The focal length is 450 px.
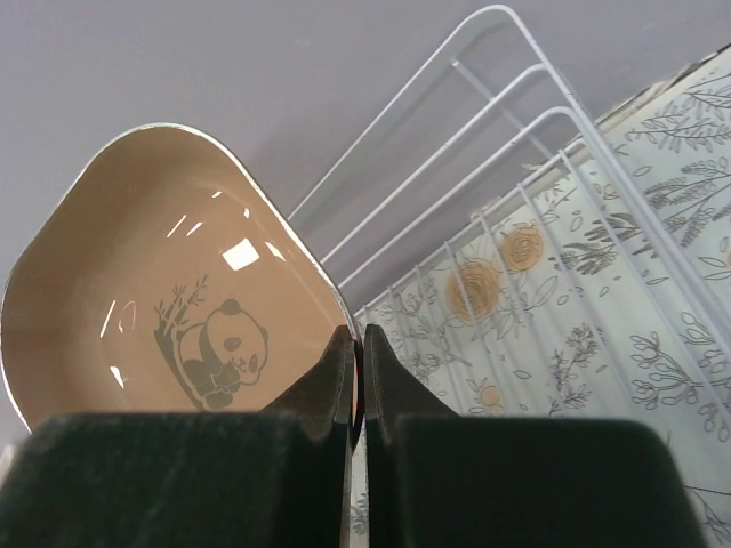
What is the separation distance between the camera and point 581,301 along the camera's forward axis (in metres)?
0.231

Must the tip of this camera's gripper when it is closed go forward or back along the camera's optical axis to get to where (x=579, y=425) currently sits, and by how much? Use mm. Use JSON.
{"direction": "back", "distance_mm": 115}

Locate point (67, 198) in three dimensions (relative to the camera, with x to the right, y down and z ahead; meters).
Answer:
(-0.113, -0.031, 0.169)

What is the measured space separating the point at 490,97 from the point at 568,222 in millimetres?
80

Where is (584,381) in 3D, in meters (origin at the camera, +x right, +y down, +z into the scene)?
(0.111, 0.052, 0.226)

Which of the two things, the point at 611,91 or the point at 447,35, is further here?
the point at 611,91

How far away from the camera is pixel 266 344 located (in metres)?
0.181

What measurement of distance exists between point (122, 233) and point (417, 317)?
0.194 m

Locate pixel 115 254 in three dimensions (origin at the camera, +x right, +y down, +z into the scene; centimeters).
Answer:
(-10.9, -1.1, 19.4)

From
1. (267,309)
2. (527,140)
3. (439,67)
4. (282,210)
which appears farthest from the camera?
(282,210)

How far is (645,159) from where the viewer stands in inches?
8.77

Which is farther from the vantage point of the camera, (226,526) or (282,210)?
(282,210)

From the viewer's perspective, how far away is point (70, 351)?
7.73 inches

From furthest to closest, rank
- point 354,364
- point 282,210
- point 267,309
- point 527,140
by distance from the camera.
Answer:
1. point 282,210
2. point 527,140
3. point 267,309
4. point 354,364

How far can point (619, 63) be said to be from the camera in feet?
0.708

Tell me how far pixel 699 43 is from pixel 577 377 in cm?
17.2

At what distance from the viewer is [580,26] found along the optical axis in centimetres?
19.8

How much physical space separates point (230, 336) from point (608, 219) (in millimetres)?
195

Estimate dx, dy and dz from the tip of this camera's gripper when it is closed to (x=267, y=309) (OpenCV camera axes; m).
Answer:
(-0.038, -0.007, 0.031)

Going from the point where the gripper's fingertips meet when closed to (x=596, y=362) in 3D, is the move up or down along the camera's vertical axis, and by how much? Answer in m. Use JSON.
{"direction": "down", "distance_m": 0.023}

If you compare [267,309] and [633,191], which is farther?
[633,191]

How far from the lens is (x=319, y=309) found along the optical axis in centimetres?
17.0

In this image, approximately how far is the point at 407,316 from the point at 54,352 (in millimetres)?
210

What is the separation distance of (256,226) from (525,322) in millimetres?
158

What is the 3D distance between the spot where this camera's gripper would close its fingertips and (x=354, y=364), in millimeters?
39

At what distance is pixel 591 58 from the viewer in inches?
8.36

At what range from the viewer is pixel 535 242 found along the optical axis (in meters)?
0.259
